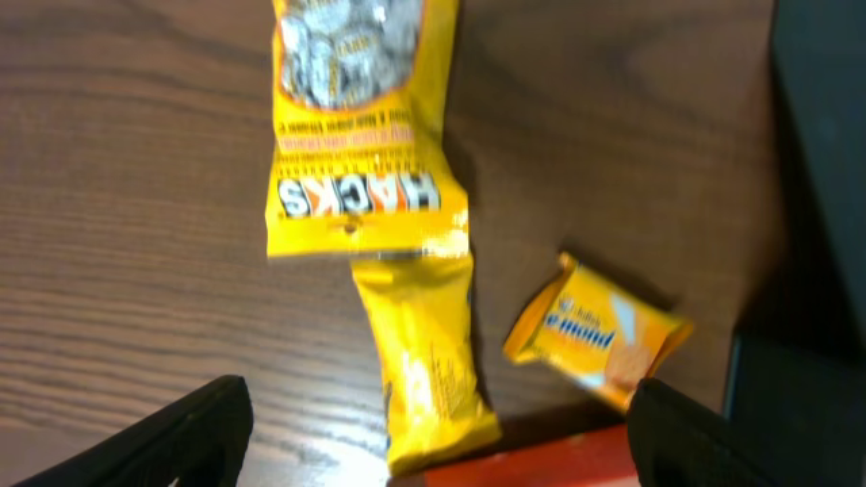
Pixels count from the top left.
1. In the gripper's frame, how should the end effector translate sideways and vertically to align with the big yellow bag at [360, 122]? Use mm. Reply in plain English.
Aligning the claw with the big yellow bag at [360, 122] in the gripper's own frame takes 38 mm left and 30 mm up.
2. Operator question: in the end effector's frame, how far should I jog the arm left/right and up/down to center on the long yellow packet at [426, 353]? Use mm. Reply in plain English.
The sideways and vertical offset from the gripper's axis to the long yellow packet at [426, 353] is 4 mm left and 73 mm down.
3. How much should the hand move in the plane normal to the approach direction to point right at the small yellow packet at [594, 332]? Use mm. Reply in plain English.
Aligning the claw with the small yellow packet at [594, 332] in the tool frame takes 82 mm right and 68 mm down.
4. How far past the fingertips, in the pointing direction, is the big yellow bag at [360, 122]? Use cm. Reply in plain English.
In the gripper's forward direction, the gap from the tips to the big yellow bag at [360, 122] measures 15.3 cm.
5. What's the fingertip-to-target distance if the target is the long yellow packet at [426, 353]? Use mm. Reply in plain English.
The long yellow packet at [426, 353] sits 124 mm from the gripper's fingertips.
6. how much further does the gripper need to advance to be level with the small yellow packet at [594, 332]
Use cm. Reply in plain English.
Along the gripper's pointing direction, the small yellow packet at [594, 332] lies ahead of the fingertips by 11.2 cm.
